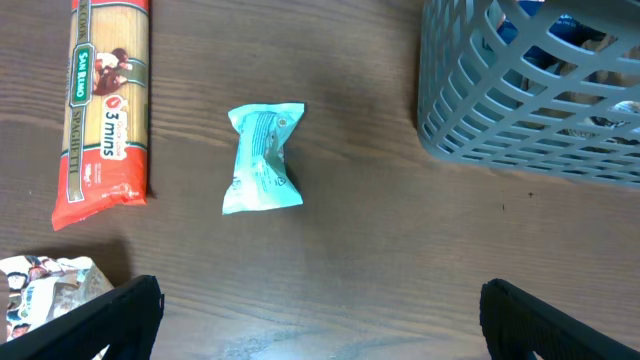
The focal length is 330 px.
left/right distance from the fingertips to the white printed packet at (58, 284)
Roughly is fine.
237 mm left

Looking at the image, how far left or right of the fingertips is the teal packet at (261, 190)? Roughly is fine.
59 mm left

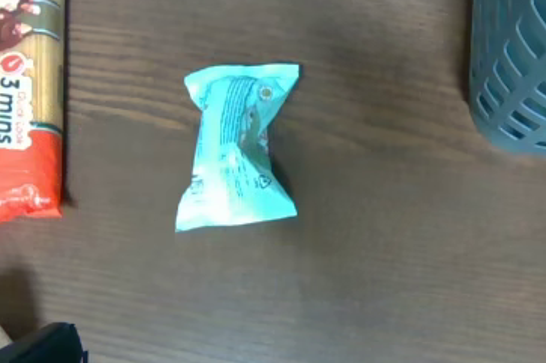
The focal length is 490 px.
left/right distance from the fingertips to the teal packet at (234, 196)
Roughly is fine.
59 mm left

